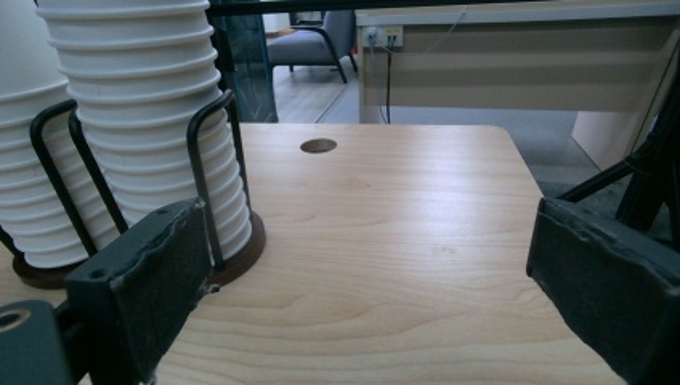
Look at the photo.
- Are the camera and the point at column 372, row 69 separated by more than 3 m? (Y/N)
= N
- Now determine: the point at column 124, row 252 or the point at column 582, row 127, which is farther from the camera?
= point at column 582, row 127
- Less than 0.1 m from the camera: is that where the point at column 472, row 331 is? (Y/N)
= N
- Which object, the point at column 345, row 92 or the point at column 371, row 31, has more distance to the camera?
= point at column 345, row 92
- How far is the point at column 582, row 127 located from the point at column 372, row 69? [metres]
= 1.26
